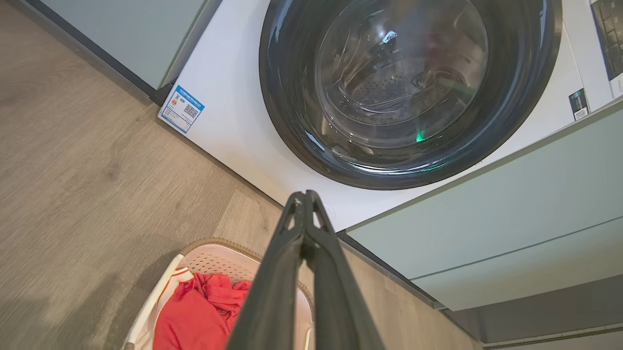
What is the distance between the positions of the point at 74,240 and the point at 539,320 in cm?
177.2

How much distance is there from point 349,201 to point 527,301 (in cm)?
112.8

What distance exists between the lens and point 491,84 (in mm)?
412

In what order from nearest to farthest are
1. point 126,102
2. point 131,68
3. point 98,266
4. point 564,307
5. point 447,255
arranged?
point 98,266 < point 131,68 < point 126,102 < point 447,255 < point 564,307

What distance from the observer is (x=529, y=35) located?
0.35 meters

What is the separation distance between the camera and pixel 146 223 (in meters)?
0.47

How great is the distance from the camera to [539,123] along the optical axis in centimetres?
45.3

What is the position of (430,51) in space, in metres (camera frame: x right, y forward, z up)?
(0.211, 0.414, 0.207)

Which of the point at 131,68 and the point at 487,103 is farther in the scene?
the point at 131,68

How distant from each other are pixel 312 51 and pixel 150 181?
43.4 cm

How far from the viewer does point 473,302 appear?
1.09 meters

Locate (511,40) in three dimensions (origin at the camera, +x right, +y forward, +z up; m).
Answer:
(0.319, 0.362, 0.203)

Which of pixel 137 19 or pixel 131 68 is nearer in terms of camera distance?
pixel 137 19

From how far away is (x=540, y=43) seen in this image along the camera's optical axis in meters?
0.35

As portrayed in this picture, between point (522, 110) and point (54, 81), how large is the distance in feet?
3.03

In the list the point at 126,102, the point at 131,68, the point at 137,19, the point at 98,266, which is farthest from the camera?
the point at 126,102

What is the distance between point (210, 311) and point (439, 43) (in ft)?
2.00

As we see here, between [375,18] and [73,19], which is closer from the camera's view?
[375,18]

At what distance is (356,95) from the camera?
48.4cm

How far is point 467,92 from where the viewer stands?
1.443 ft

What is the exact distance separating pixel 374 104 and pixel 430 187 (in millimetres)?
266

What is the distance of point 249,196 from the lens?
2.253 ft

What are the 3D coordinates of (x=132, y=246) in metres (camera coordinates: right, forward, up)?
(-0.332, 0.436, -0.146)
